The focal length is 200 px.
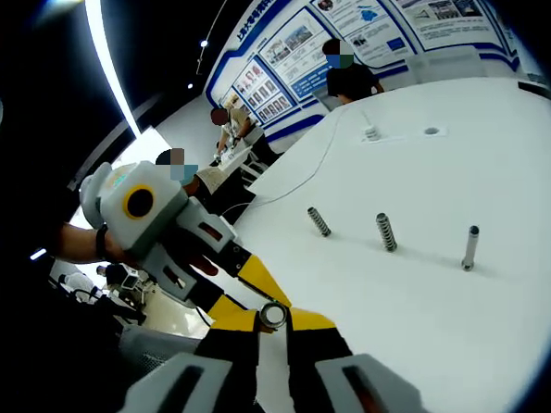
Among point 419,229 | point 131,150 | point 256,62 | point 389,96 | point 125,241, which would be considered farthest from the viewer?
point 131,150

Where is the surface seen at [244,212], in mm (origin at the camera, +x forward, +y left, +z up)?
(654, 103, -20)

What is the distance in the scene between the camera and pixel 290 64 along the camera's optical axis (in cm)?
219.3

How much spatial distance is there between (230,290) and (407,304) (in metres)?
0.325

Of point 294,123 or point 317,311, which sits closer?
point 317,311

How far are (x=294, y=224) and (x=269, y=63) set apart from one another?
2963 millimetres

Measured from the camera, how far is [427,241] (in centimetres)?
18.6

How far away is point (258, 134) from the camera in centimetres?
249.7

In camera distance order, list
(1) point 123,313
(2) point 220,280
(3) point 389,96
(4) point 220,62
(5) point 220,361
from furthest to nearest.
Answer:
(4) point 220,62 > (1) point 123,313 > (3) point 389,96 > (2) point 220,280 > (5) point 220,361

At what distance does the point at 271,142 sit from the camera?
3.992 metres

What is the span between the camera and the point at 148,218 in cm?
13.1

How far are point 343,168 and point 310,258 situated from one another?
0.267 meters

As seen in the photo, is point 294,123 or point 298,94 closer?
point 298,94

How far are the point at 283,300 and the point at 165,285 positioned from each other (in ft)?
0.311

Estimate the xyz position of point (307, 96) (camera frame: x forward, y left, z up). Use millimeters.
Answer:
(2500, -470, 1608)

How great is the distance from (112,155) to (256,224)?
4882 mm

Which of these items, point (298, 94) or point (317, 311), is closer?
point (317, 311)

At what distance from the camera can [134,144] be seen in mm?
3582

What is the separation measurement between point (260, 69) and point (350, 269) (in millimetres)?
3313

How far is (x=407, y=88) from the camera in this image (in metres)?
0.646

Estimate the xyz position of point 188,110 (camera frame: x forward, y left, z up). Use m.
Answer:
(4.251, 2.226, 2.511)

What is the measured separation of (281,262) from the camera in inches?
13.33

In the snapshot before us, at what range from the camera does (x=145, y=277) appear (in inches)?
135.13
